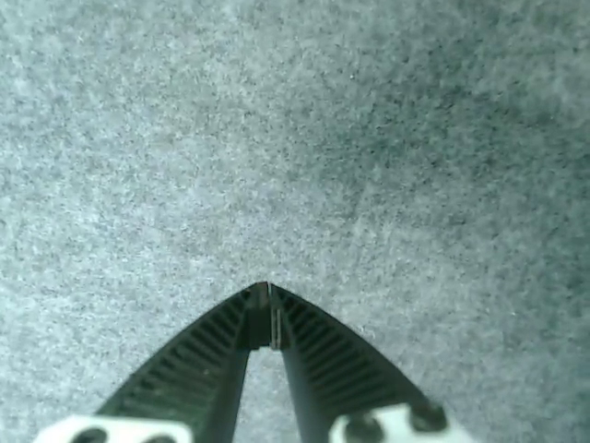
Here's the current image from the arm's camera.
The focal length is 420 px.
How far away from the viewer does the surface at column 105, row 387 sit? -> The surface at column 105, row 387 sits about 20.5 centimeters away.
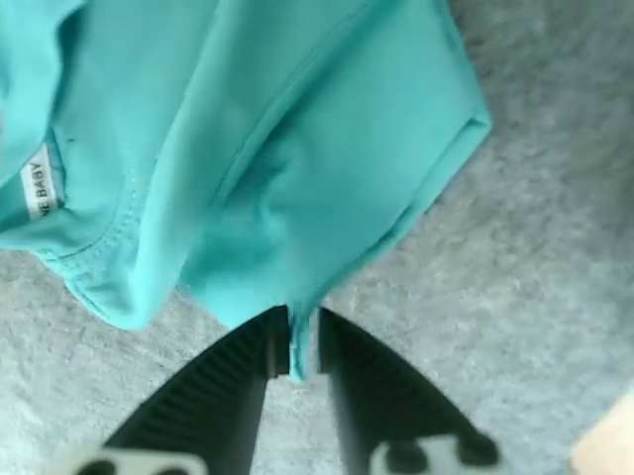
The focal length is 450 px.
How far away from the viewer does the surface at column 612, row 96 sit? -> The surface at column 612, row 96 sits about 12.6 centimeters away.
